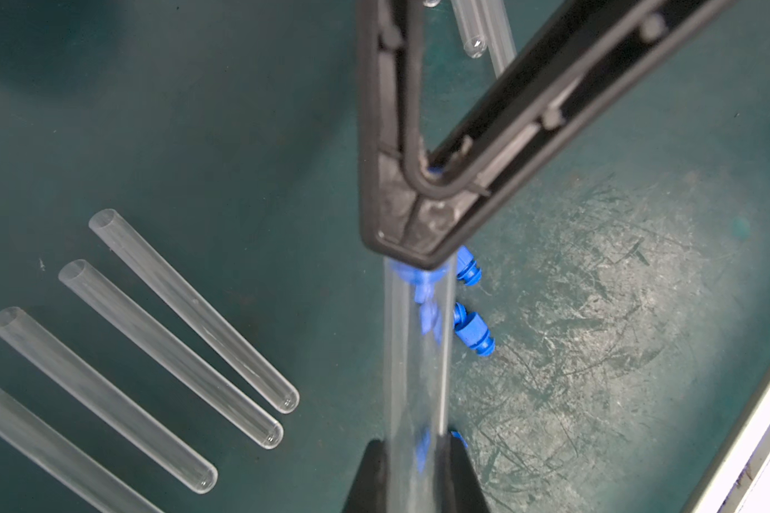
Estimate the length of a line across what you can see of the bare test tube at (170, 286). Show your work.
Real size ≈ 15.6 cm
Edge pixels: (96, 213), (294, 408)
Size in the image = √((294 - 96)² + (408 - 213)²) = 278 px
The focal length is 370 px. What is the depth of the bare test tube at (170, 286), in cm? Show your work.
Depth = focal length · real size / size in the image = 370 · 15.6 / 278 = 20.8 cm
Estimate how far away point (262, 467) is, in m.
0.208
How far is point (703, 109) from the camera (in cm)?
21.3
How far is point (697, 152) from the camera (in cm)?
21.2
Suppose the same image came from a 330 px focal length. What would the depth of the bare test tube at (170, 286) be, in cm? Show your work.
Depth = focal length · real size / size in the image = 330 · 15.6 / 278 = 18.5 cm
